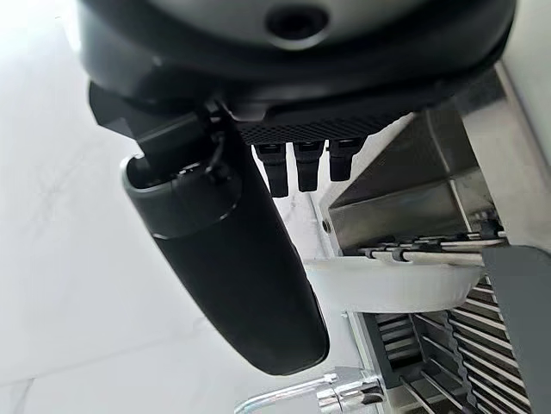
Operator: Give me the range from the camera to the spot at pixel column 455, row 303.
Robot: The range from the camera to the spot at pixel column 455, row 303 is 17.0 cm.
Operator: What's nearer the camera in this picture, the spot at pixel column 511, row 98 or the spot at pixel column 49, row 240?
Robot: For the spot at pixel column 511, row 98 versus the spot at pixel column 49, row 240, closer to the camera is the spot at pixel column 511, row 98.
Operator: What depth does the camera see the spot at pixel column 26, row 389 at?
Robot: The estimated depth of the spot at pixel column 26, row 389 from the camera is 55.4 cm.
Operator: What's the z-distance of the spot at pixel column 534, row 101 from the camera?
Robot: From the look of it, the spot at pixel column 534, row 101 is 7.9 cm from the camera.
Operator: What's the straight distance from the spot at pixel column 49, row 240 over to the spot at pixel column 26, row 389?
Robot: From the spot at pixel column 49, row 240 to the spot at pixel column 26, row 389 it is 33.0 cm.
Operator: For my depth test, please say which of the spot at pixel column 3, row 237 and the spot at pixel column 404, row 362 is the farther object.
Robot: Checking the spot at pixel column 3, row 237 against the spot at pixel column 404, row 362, the farther from the camera turns out to be the spot at pixel column 3, row 237.
Operator: Checking: how far is the spot at pixel column 455, row 303 from the spot at pixel column 3, row 237?
Robot: As the crow flies, the spot at pixel column 455, row 303 to the spot at pixel column 3, row 237 is 86.5 cm.
